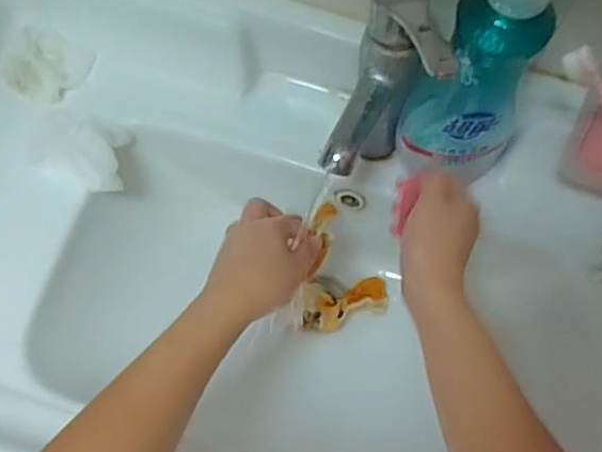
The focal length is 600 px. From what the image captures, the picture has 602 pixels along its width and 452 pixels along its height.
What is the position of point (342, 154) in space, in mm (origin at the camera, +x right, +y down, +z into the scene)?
(33, -55, 486)

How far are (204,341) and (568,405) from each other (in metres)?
0.363

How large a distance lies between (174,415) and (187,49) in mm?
404

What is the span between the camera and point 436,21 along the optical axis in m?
0.511

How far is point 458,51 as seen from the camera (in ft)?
1.492

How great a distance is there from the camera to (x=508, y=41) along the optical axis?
43.1 centimetres

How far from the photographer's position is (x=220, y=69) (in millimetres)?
638

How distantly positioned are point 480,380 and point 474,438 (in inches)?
1.52

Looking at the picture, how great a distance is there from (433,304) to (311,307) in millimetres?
274

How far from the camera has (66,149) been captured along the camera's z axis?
58.8 centimetres

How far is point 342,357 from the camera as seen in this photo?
70.2 cm

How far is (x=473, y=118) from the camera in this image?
0.501m

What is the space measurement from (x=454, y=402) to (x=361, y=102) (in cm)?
24.7

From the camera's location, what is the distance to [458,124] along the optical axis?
0.503 m

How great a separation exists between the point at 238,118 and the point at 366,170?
5.76 inches

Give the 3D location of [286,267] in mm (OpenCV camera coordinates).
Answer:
(-10, 33, 451)

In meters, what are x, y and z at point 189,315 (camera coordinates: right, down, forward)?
(-0.075, 0.062, 0.404)

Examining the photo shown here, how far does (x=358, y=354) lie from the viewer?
0.703 m
